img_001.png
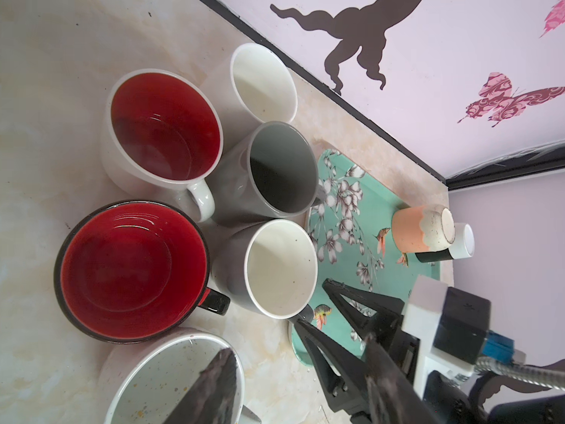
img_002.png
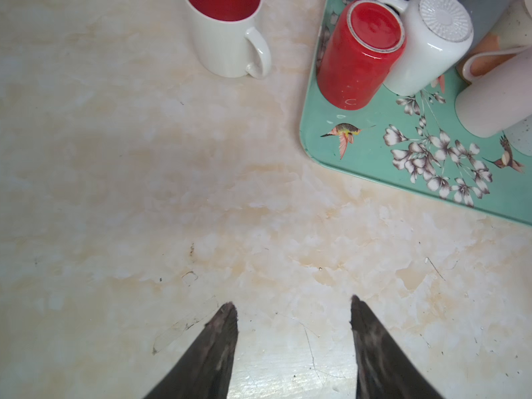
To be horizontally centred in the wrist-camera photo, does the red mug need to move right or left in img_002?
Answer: left
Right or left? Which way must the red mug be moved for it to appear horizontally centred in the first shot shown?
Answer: right
